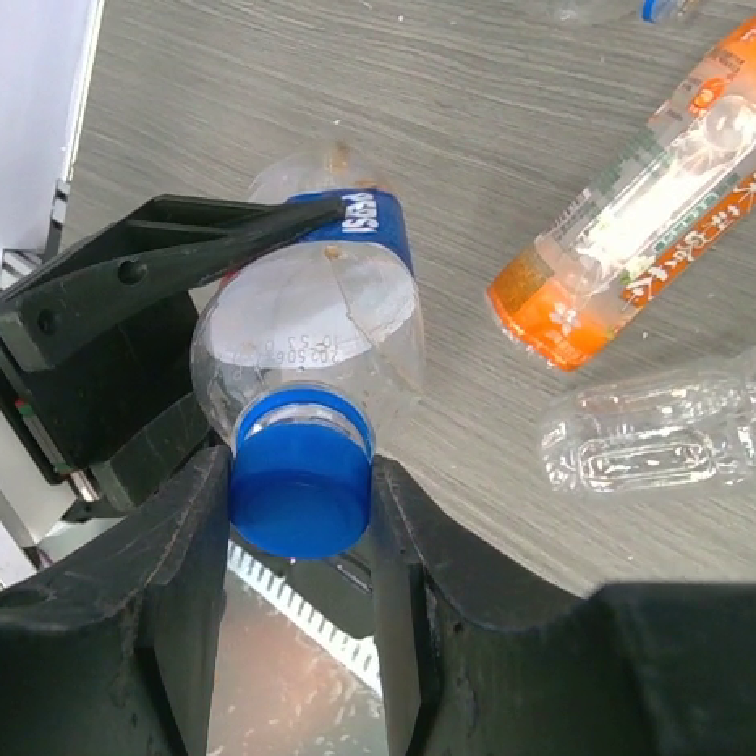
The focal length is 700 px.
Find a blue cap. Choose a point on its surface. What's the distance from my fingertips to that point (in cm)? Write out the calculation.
Where the fingertips would meet: at (298, 470), depth ~ 14.9 cm
Blue cap: at (303, 488), depth ~ 13.8 cm
Ahead = object depth - fingertip depth = 13.8 - 14.9 = -1.1 cm
Right of the fingertips ~ 0.1 cm
Down from the fingertips ~ 0.2 cm
Distance = sqrt(ahead**2 + right**2 + down**2) = sqrt((-1.1)**2 + 0.1**2 + 0.2**2) = 1.1 cm
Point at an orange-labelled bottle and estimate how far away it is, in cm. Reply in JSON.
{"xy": [683, 154], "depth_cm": 29.4}
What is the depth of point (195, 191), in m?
0.55
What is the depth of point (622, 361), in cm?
38.0
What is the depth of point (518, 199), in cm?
40.1
